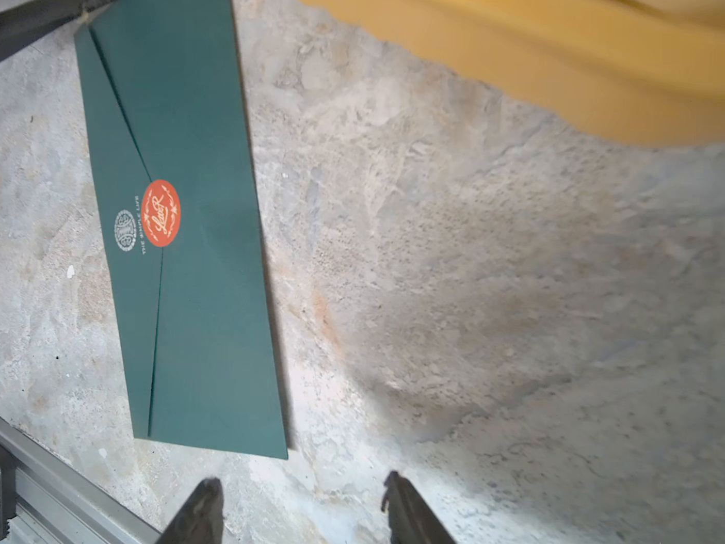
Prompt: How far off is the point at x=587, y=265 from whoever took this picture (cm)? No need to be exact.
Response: About 11 centimeters

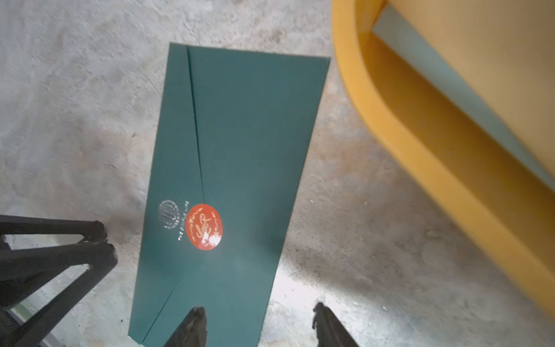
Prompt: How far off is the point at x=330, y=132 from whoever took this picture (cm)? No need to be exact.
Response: About 13 centimeters

